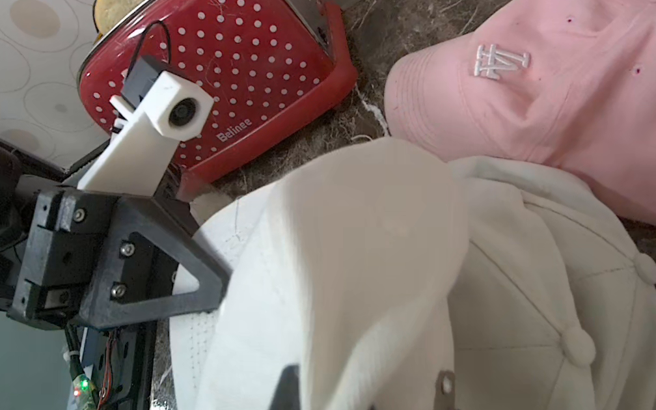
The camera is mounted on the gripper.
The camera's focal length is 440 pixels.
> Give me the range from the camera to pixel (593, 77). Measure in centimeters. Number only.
26.0
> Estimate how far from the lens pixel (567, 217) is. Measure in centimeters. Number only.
24.8
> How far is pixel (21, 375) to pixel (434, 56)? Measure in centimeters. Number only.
63.6
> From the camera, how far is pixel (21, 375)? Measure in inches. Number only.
23.7
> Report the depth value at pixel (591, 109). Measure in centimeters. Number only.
25.7
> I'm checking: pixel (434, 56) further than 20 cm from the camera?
yes
